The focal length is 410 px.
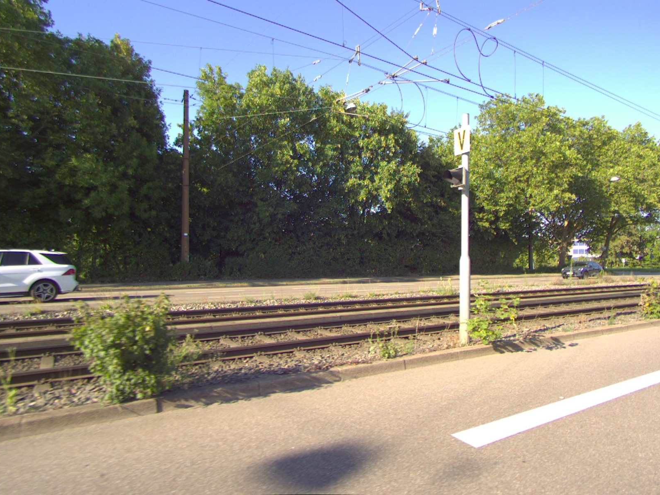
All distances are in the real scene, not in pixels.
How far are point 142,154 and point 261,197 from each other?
896 centimetres

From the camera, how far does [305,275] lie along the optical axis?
2864 cm

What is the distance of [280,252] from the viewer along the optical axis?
95.2 feet

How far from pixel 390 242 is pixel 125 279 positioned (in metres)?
21.4

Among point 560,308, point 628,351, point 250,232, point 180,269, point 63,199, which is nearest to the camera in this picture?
point 628,351

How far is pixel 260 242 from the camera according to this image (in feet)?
93.5

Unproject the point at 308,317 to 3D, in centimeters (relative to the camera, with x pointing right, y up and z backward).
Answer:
(-49, -148, -894)

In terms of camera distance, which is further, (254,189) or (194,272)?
(254,189)

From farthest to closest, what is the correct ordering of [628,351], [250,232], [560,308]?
[250,232], [560,308], [628,351]

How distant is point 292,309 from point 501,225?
35.9m

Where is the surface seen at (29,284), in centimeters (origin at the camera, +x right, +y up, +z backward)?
(-982, -115, -1291)

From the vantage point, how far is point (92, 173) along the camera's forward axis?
67.3 feet

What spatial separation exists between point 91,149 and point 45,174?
2.59 meters

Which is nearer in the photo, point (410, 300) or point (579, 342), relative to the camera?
point (579, 342)

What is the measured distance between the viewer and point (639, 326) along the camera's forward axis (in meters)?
8.73

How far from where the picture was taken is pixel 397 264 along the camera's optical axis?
35720 mm

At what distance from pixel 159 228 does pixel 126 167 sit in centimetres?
420

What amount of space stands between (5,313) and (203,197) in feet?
67.2

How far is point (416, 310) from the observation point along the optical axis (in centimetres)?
996

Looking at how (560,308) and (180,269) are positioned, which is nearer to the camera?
(560,308)

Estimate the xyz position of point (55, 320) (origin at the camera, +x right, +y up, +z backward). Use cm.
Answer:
(-580, -148, -833)

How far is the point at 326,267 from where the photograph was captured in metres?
31.3

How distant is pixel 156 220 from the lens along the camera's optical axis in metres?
25.1
